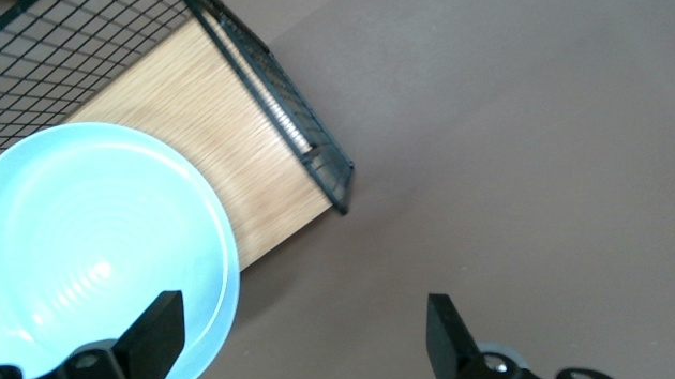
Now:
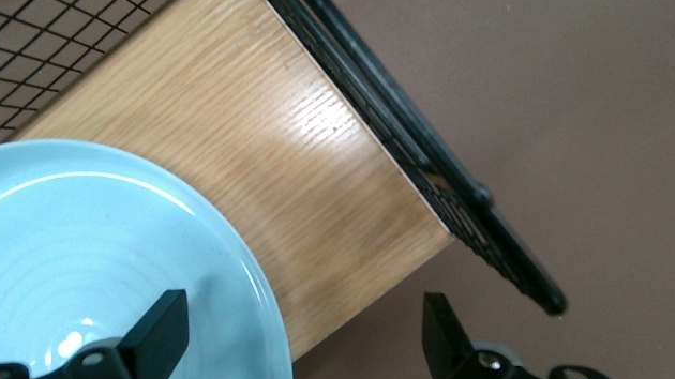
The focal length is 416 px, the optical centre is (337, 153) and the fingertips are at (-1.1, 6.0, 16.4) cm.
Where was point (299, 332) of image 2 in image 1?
[247, 250]
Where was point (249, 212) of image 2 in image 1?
[217, 172]
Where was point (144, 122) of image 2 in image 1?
[150, 112]
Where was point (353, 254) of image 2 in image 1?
[282, 201]
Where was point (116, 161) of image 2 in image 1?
[133, 137]
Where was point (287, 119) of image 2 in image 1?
[242, 115]
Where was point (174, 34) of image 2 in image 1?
[171, 56]
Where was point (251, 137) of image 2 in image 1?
[219, 125]
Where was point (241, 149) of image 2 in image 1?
[213, 132]
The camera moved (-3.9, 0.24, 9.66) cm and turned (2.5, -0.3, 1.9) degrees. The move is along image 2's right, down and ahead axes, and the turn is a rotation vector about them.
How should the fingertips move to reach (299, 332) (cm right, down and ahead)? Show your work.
In image 1: (247, 250)
Lens distortion: small
Without the rotation = (247, 250) rotated by (-2.5, 0.3, -1.9) degrees = (252, 272)
Disparity in y = 272 - 332 = -60 px
Pixels from centre = 272 - 153 = 119 px
Depth = (focal length · move down - pixels from centre · move ahead) / disparity = (416 · 0.24 - 119 · 9.66) / (-60) = (99.84 - 1149.54) / (-60) = -1049.7 / (-60) = 17.5 cm
Right of the camera = (x - centre x) · depth / focal length = (299 - 337) · 17.5 / 416 = -1.6 cm
Down from the camera = (y - centre y) · depth / focal length = (332 - 153) · 17.5 / 416 = 7.5 cm
From the fingertips = (right, down, depth) - fingertips = (-1.6, 7.5, 17.5) - (-1.1, 6.0, 16.4) = (-0.5, 1.5, 1.1) cm
Between the fingers? maybe
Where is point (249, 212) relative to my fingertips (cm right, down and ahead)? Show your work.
In image 1: (217, 172)
Lens distortion: small
Without the rotation = (217, 172) rotated by (-2.5, 0.3, -1.9) degrees = (220, 194)
Disparity in x = 220 - 249 = -29 px
Pixels from centre = 220 - 337 = -117 px
Depth = (focal length · move right - pixels from centre · move ahead) / disparity = (416 · (-3.9) - (-117) · 9.66) / (-29) = (-1622.4 - (-1130.22)) / (-29) = -492.18 / (-29) = 17.0 cm
Right of the camera = (x - centre x) · depth / focal length = (249 - 337) · 17.0 / 416 = -3.6 cm
Down from the camera = (y - centre y) · depth / focal length = (212 - 153) · 17.0 / 416 = 2.4 cm
From the fingertips = (right, down, depth) - fingertips = (-3.6, 2.4, 17.0) - (-1.1, 6.0, 16.4) = (-2.5, -3.6, 0.6) cm
Between the fingers? no
